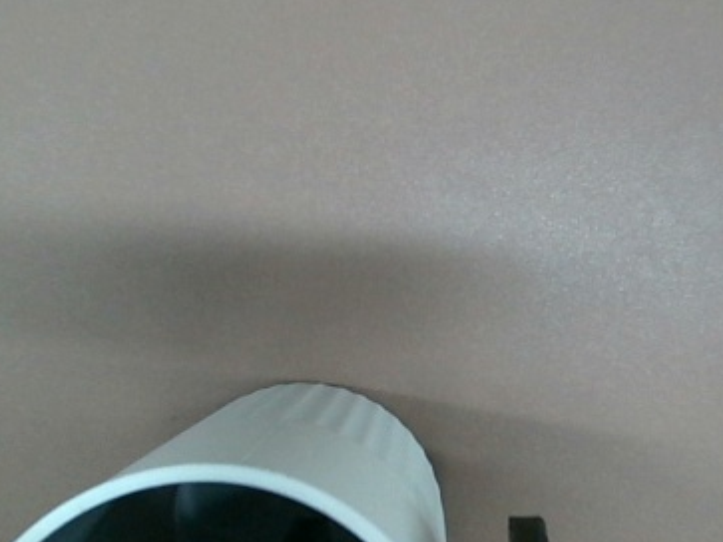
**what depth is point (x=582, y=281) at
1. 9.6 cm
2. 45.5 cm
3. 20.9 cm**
3

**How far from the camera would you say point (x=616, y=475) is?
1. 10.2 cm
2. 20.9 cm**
2

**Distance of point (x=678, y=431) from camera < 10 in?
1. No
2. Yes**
2

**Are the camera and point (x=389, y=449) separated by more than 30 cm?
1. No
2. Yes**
1

